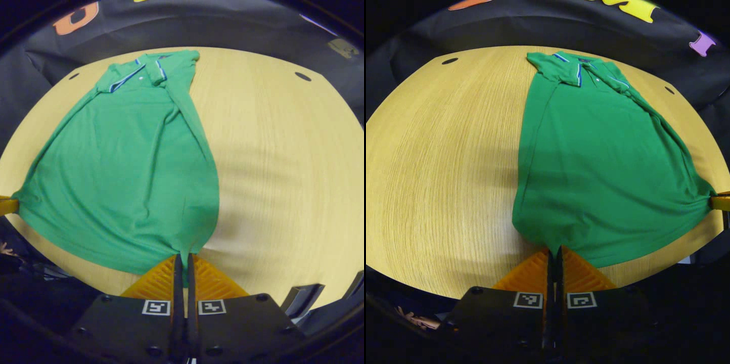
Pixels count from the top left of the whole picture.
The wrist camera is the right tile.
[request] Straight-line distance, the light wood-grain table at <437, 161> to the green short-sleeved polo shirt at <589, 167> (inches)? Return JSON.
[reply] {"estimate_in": 7.5}
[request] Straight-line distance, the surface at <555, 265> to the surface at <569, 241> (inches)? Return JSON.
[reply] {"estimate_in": 1.7}
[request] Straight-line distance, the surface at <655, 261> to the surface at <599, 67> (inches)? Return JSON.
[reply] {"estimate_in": 19.9}
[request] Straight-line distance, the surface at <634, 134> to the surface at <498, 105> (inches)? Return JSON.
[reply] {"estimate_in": 8.7}
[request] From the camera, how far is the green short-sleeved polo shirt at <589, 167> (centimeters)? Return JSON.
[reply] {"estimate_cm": 18.9}
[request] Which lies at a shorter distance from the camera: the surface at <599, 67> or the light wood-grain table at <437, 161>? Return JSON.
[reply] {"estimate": "light wood-grain table at <437, 161>"}
